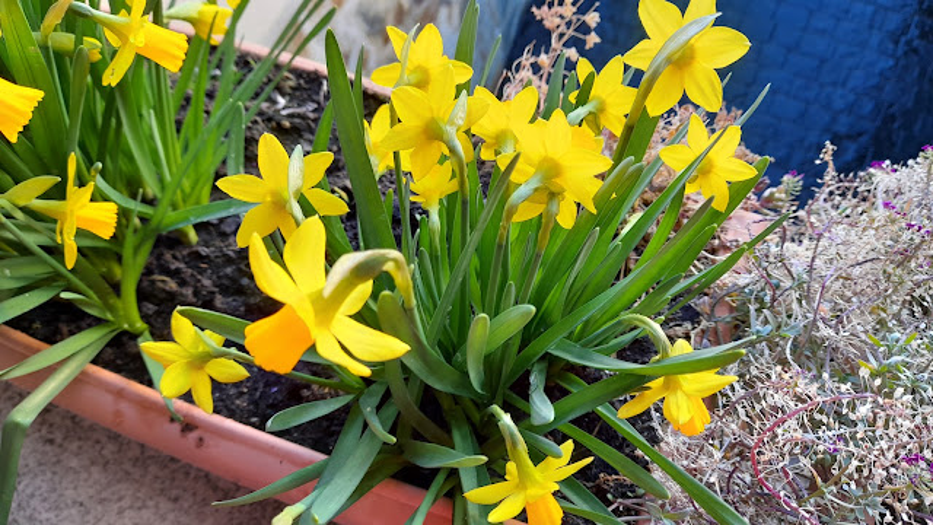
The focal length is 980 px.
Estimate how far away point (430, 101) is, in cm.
36.4
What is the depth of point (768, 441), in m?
0.491
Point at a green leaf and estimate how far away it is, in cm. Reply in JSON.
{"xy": [357, 152], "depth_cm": 42.3}
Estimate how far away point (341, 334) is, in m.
0.289
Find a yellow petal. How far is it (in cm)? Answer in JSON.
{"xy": [366, 340], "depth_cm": 29.2}
